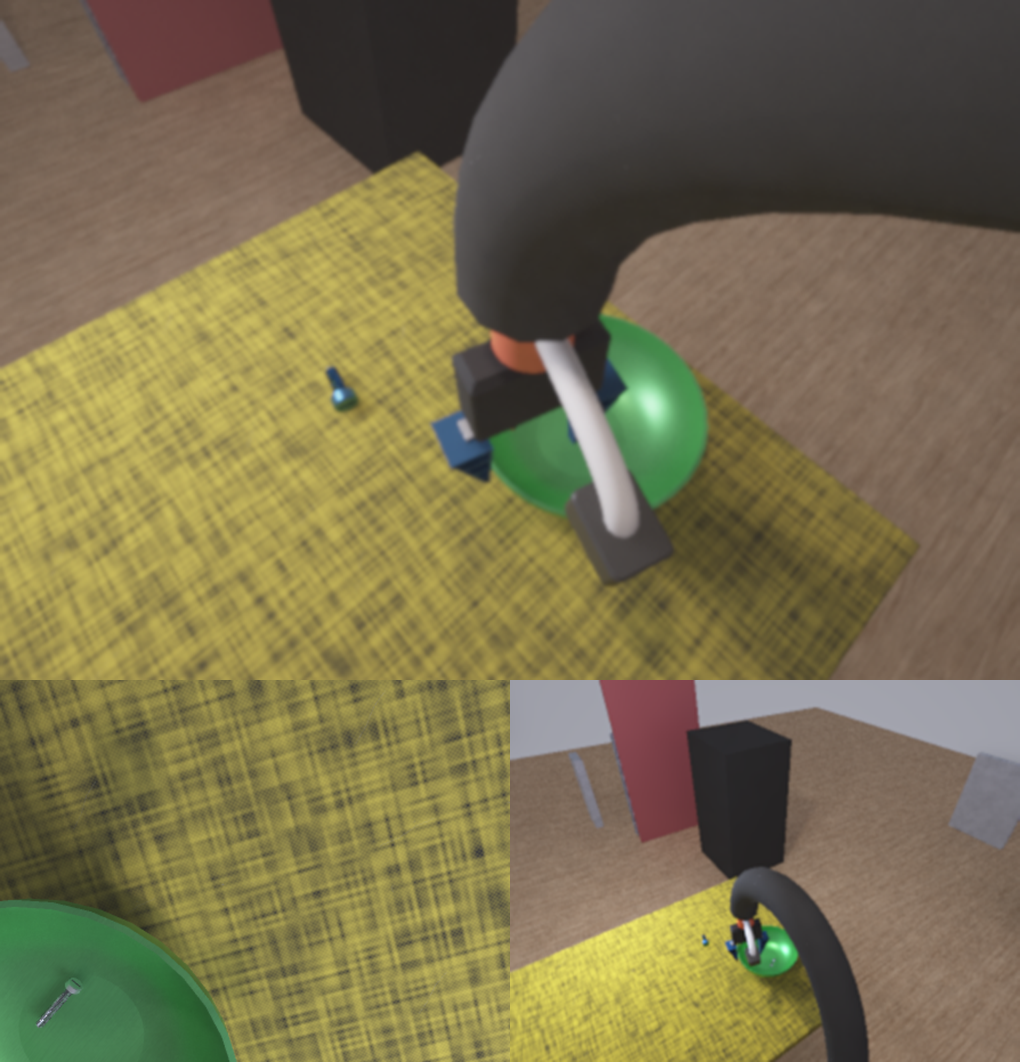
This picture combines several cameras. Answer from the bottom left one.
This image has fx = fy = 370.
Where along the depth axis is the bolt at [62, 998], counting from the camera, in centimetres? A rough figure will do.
It's 20 cm away.
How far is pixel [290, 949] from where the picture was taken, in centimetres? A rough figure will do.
Depth: 21 cm.
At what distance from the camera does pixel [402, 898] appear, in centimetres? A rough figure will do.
Roughly 21 cm.
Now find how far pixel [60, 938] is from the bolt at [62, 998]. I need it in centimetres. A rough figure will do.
About 4 cm, straight-line.
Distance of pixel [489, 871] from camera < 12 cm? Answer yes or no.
no
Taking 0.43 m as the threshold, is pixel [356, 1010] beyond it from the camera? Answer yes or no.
no
